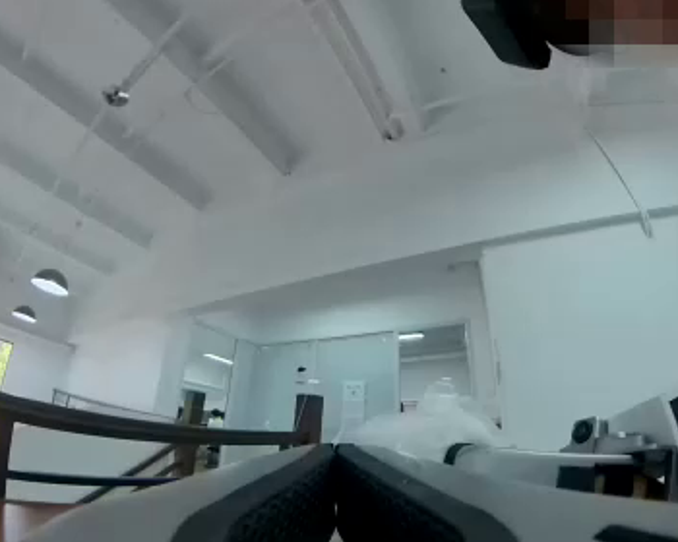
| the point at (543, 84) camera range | 232 cm |
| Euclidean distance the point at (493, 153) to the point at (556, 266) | 115 cm |
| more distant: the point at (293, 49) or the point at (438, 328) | The point at (438, 328) |
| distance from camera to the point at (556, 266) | 174 cm |
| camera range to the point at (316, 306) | 515 cm |
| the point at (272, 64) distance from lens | 256 cm |
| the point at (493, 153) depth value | 233 cm |
